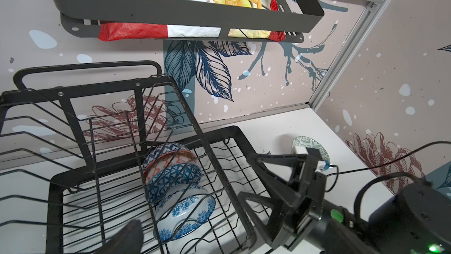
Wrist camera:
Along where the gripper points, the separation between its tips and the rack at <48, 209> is 157 mm.
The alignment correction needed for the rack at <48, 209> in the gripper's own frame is 303 mm to the left and 174 mm down.
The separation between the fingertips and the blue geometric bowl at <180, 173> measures 280 mm.
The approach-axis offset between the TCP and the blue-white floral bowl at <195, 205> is 169 mm.
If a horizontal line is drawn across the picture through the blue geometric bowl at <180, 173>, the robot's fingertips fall below it.
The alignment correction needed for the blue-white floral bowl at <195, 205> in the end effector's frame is 61 mm to the left and 183 mm down.
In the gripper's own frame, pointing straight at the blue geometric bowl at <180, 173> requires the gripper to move down.
